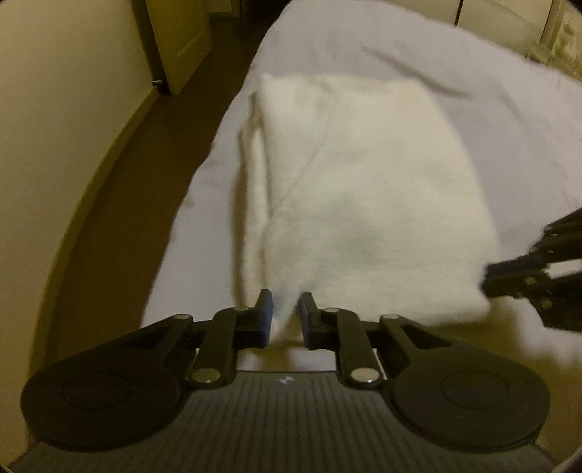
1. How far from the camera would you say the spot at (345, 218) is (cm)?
16.2 centimetres from the camera.
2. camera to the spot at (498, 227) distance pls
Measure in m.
0.241 metres.
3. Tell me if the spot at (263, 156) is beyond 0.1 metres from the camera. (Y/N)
Y
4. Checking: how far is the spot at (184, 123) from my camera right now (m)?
I'd say 1.167 metres.
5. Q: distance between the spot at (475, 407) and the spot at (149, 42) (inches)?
I get 63.6 inches.
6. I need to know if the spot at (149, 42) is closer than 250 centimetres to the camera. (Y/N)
Y
